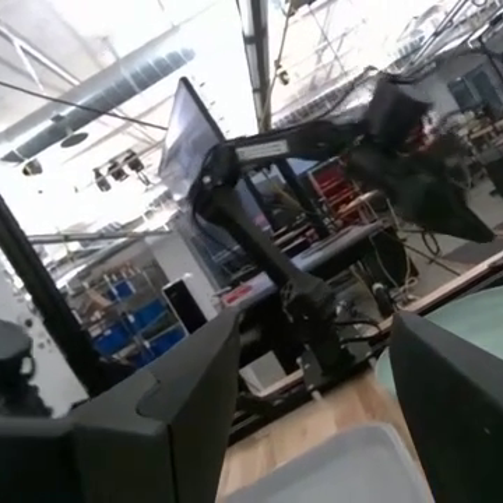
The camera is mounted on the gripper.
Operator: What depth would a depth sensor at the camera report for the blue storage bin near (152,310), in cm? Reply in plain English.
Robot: The camera is 468.6 cm from the blue storage bin near (152,310).
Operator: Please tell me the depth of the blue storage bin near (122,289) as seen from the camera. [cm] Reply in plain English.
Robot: Looks like 465.9 cm.
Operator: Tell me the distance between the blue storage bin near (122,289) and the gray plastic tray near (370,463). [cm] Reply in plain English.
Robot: That's roughly 448.3 cm.
